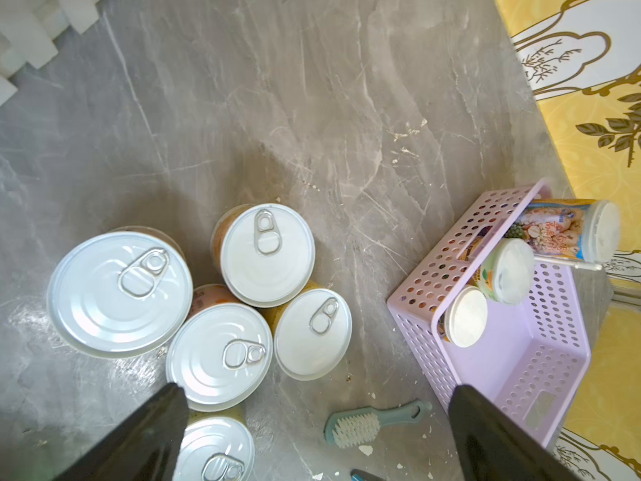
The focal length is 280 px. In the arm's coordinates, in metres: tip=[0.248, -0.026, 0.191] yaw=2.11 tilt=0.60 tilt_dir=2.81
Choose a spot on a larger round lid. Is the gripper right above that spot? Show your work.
Larger round lid: pixel (119, 295)
Going straight down, the gripper lands at: (235, 301)
Offset right in the picture ≈ -0.070 m
Offset up in the picture ≈ 0.013 m
Picture right, in the arm's axes = (cos(yaw), sin(yaw)) = (cos(2.11), sin(2.11)) = (-0.513, 0.858)
Picture up, in the arm's axes = (-sin(yaw), cos(yaw)) = (-0.858, -0.513)
Move = offset right × picture right + offset up × picture up = -0.070 × (-0.513, 0.858) + 0.013 × (-0.858, -0.513) = (0.025, -0.067) m
Target = tip + move = (0.248, -0.026) + (0.025, -0.067) = (0.273, -0.093) m
Length of the move = √(0.025² + (-0.067)²) = 0.072 m
Lined up (within 0.02 m)? 0.072 ≥ 0.02, so no
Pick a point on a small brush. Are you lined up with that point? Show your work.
Small brush: pixel (351, 427)
Going straight down, the gripper lands at: (235, 301)
Offset right in the picture ≈ 0.140 m
Offset up in the picture ≈ -0.175 m
Picture right, in the arm's axes = (cos(yaw), sin(yaw)) = (cos(2.11), sin(2.11)) = (-0.513, 0.858)
Picture up, in the arm's axes = (-sin(yaw), cos(yaw)) = (-0.858, -0.513)
Move = offset right × picture right + offset up × picture up = 0.140 × (-0.513, 0.858) + (-0.175) × (-0.858, -0.513) = (0.078, 0.210) m
Target = tip + move = (0.248, -0.026) + (0.078, 0.210) = (0.326, 0.184) m
Length of the move = √(0.078² + 0.210²) = 0.224 m
Lined up (within 0.02 m)? 0.224 ≥ 0.02, so no
